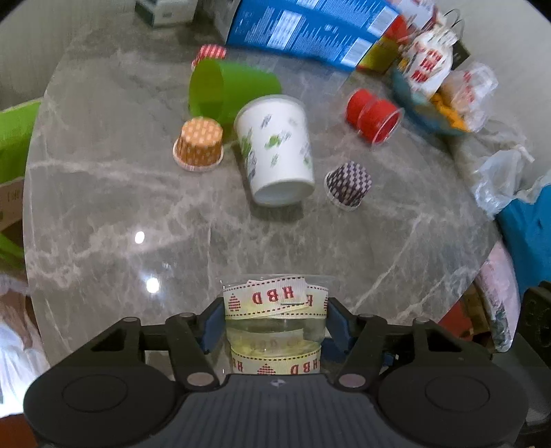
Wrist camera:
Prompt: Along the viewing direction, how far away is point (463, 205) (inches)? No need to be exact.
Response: Roughly 17 in from the viewpoint.

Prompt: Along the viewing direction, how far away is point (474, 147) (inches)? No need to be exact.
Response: Roughly 18 in from the viewpoint.

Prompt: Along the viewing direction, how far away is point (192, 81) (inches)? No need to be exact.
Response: Roughly 9 in from the viewpoint.

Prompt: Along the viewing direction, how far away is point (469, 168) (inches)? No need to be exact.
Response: Roughly 18 in from the viewpoint.

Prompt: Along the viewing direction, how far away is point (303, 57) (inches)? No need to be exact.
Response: Roughly 16 in from the viewpoint.

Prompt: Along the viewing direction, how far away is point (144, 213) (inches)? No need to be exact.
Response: Roughly 7 in from the viewpoint.

